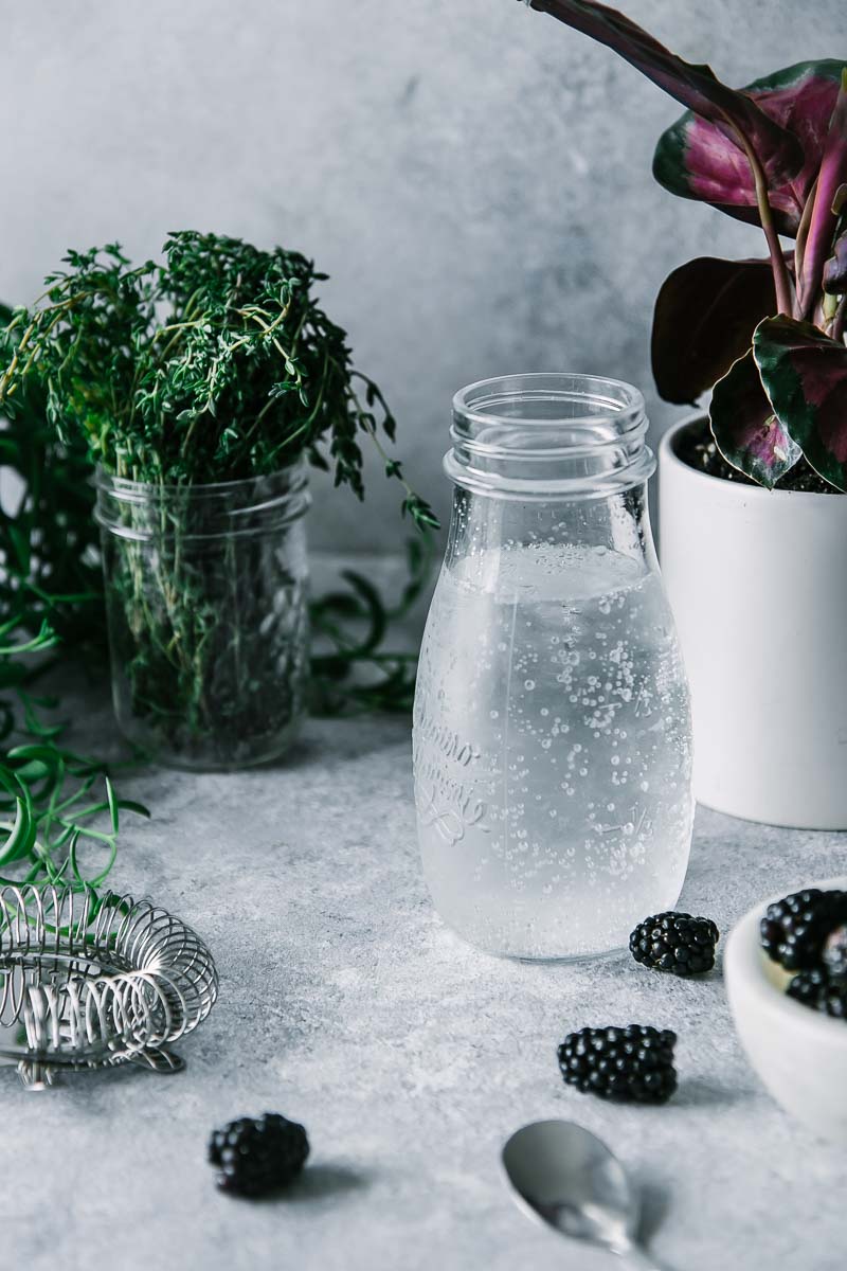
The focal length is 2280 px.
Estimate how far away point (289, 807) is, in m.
0.864
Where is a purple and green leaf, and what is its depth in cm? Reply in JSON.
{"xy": [706, 322], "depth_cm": 83.3}
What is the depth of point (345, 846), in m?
0.834
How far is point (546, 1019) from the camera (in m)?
0.725
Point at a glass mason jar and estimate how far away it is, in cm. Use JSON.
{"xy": [552, 680], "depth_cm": 71.3}
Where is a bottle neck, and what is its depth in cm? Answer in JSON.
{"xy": [550, 525], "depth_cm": 71.7}
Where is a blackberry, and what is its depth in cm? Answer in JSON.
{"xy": [622, 1062], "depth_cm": 68.1}
